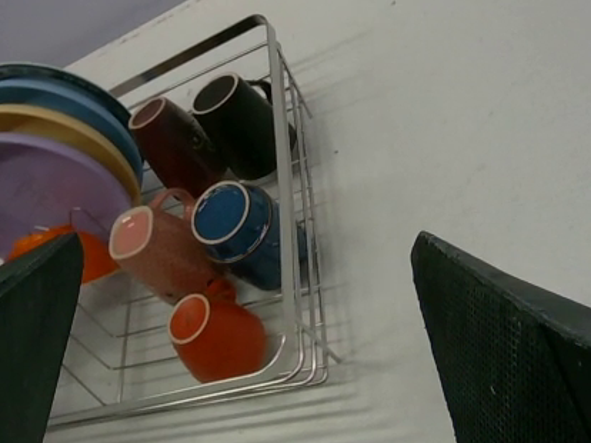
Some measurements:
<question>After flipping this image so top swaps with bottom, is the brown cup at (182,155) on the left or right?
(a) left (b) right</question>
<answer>a</answer>
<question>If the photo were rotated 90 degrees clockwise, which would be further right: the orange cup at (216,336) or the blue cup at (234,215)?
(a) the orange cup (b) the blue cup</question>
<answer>b</answer>
